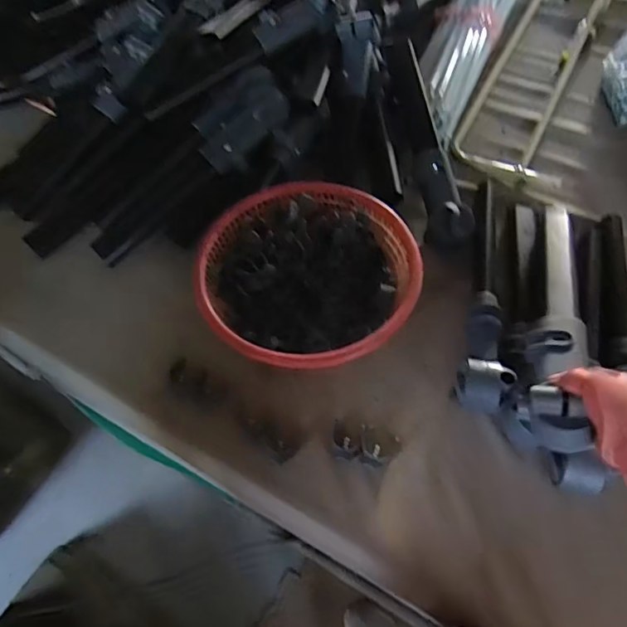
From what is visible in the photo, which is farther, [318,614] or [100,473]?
[100,473]

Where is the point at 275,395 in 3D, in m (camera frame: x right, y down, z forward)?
(-0.051, 0.110, 0.679)

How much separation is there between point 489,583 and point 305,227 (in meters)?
0.504

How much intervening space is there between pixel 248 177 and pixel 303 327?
0.297 metres

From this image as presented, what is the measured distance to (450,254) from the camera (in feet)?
2.558

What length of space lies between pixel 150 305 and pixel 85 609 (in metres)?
0.751

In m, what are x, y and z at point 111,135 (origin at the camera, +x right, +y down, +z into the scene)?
(-0.357, -0.314, 0.888)

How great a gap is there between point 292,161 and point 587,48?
73.5cm

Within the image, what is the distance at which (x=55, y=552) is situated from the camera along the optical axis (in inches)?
49.33

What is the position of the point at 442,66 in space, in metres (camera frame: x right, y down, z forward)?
(0.240, -0.459, 0.935)

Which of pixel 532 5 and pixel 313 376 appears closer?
pixel 313 376

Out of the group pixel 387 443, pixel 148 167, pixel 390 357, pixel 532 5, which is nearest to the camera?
pixel 387 443

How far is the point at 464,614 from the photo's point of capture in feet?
1.834

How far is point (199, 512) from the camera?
4.433ft

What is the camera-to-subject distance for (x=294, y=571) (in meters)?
1.219

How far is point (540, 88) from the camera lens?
1.008m

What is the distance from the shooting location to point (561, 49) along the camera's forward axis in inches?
42.21

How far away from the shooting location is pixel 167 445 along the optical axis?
0.708m

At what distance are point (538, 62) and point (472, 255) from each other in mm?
579

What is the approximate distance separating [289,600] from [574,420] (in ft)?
3.078

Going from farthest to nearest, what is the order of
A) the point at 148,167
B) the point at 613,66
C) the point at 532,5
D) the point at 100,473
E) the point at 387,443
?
the point at 100,473, the point at 532,5, the point at 613,66, the point at 148,167, the point at 387,443

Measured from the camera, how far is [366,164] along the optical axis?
833 millimetres
